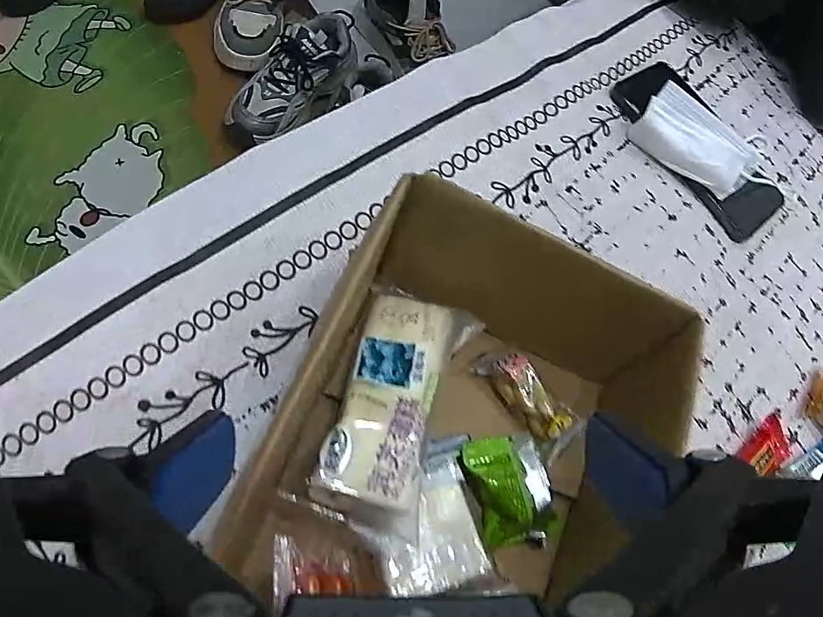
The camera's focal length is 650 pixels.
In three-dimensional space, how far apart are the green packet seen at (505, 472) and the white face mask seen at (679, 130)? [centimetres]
Approximately 26.7 cm
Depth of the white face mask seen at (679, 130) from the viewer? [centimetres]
Approximately 41.4 cm
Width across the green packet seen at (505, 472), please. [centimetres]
Approximately 3.5 cm
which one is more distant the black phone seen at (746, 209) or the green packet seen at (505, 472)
The black phone
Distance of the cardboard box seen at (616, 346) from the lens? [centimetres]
Approximately 31.1 cm
